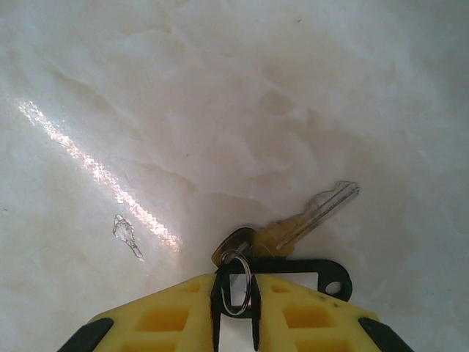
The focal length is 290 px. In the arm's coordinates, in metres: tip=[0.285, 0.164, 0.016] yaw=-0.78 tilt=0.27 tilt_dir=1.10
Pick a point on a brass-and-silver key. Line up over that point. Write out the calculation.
Brass-and-silver key: pixel (275, 240)
Going straight down, the gripper lands at: (237, 280)
Error right in the image ≈ 0.013 m
Error up in the image ≈ 0.014 m
Image right, in the arm's axes = (cos(yaw), sin(yaw)) = (cos(-0.78), sin(-0.78)) = (0.711, -0.703)
Image up, in the arm's axes = (-sin(yaw), cos(yaw)) = (0.703, 0.711)
Move = error right × image right + error up × image up = 0.013 × (0.711, -0.703) + 0.014 × (0.703, 0.711) = (0.019, 0.001) m
Goal = tip + move = (0.285, 0.164) + (0.019, 0.001) = (0.304, 0.165) m
Distance to move = √(0.019² + 0.001²) = 0.019 m
Lined up to begin with (within 0.02 m)? 0.019 < 0.02, so yes
